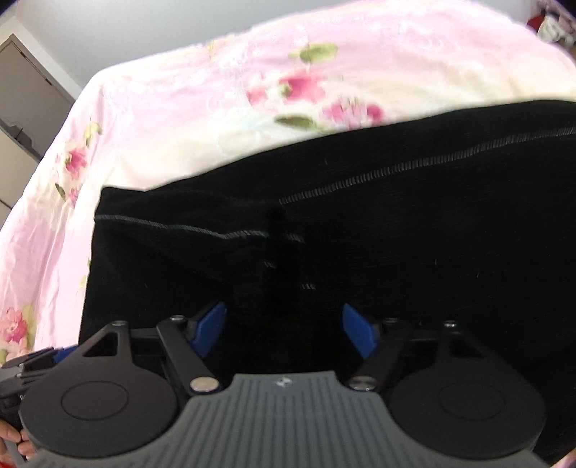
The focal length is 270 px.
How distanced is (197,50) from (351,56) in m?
0.377

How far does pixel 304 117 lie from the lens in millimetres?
241

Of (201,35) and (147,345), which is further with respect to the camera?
(201,35)

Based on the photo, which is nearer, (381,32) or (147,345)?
(147,345)

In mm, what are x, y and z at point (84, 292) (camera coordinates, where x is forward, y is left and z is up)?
(272, 262, -65)

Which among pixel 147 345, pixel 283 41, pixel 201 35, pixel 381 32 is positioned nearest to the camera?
pixel 147 345

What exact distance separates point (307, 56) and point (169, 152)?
0.218 m

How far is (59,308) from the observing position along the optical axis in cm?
29.1

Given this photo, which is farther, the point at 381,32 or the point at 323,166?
the point at 381,32

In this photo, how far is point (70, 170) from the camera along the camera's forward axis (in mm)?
442

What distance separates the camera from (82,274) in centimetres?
29.0

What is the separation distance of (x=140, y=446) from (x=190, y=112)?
39.0 centimetres

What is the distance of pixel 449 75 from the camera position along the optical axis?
20.2cm

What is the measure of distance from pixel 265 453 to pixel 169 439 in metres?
0.018

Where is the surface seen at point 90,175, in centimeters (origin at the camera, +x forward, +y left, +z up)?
(40.7, 38.1, 12.8)

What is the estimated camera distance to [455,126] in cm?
15.8

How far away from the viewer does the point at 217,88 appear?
0.337m

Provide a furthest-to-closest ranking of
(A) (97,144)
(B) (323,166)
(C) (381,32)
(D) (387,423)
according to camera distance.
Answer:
1. (A) (97,144)
2. (C) (381,32)
3. (B) (323,166)
4. (D) (387,423)

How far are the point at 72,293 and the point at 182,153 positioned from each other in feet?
0.832

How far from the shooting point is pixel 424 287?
141 millimetres

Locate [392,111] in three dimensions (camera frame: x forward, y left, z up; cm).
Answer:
(20.9, -9.6, 11.8)

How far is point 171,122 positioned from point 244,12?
1200mm

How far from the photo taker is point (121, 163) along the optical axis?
0.361 metres
